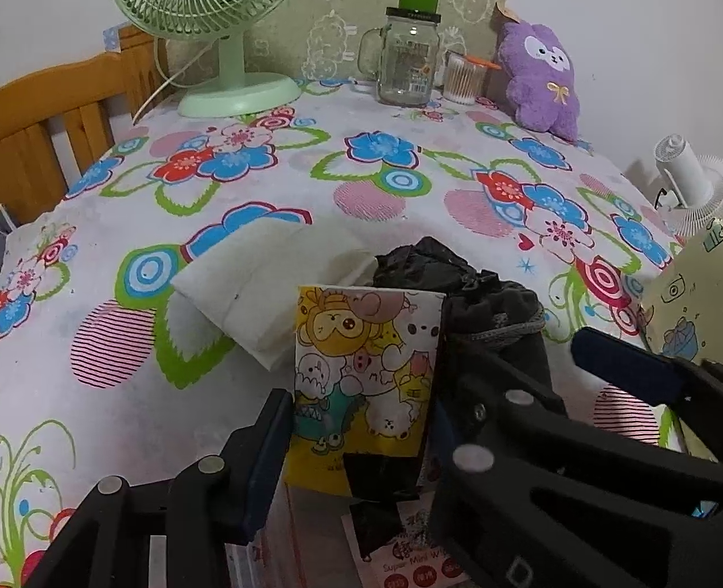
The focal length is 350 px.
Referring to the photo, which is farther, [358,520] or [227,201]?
[227,201]

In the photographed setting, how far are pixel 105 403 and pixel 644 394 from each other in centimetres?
24.0

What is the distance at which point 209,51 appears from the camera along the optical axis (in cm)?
44.5

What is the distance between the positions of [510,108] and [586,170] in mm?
176

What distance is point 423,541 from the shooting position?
10.5cm

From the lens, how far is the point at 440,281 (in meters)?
0.15

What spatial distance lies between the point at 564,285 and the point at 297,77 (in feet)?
1.72

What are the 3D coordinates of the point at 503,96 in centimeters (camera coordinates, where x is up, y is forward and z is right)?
(33.8, 49.9, 24.1)

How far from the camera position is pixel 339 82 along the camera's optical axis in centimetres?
49.7

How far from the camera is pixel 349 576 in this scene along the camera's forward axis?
3.95 inches

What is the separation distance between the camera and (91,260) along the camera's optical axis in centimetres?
19.5

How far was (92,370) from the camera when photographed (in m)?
0.14

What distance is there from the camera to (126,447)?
12.2 centimetres

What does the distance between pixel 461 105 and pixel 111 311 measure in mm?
527

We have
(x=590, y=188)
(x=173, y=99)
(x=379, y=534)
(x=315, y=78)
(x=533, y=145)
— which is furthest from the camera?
(x=315, y=78)

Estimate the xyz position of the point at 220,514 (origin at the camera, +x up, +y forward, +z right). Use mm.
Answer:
(-47, 60, -30)

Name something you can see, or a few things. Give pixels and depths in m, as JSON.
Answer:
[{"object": "white folded cloth", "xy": [263, 285], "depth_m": 0.161}, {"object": "yellow cartoon tissue pack", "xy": [364, 383], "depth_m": 0.108}]

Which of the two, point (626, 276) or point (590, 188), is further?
point (590, 188)
